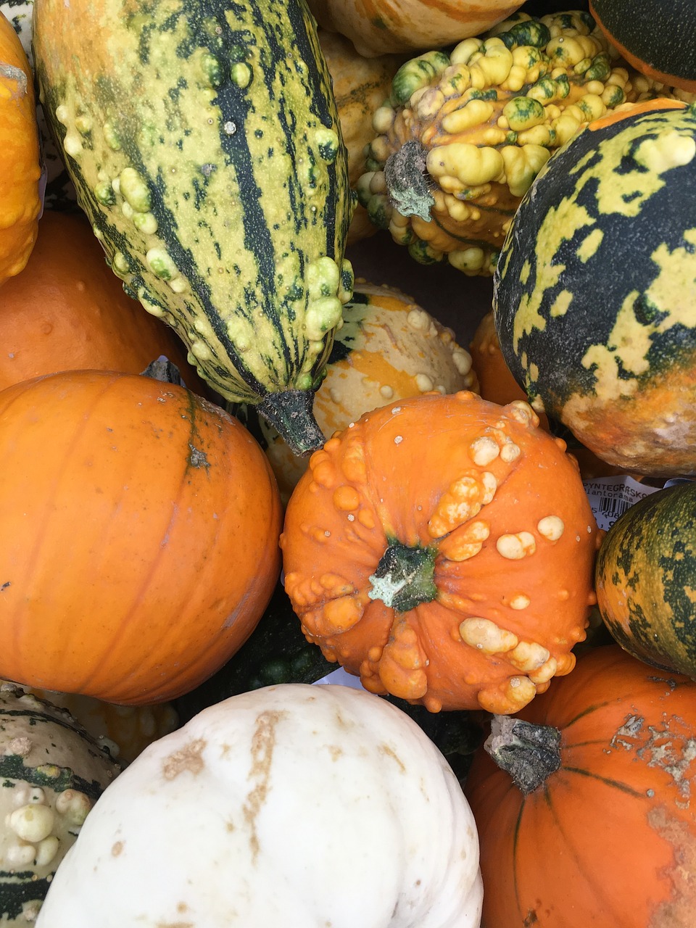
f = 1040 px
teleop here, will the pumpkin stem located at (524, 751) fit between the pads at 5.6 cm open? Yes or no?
yes
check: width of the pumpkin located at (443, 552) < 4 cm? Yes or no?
no
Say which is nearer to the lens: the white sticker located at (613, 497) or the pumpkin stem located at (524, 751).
Going with the pumpkin stem.
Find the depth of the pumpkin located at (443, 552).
Looks like 31.1 cm.
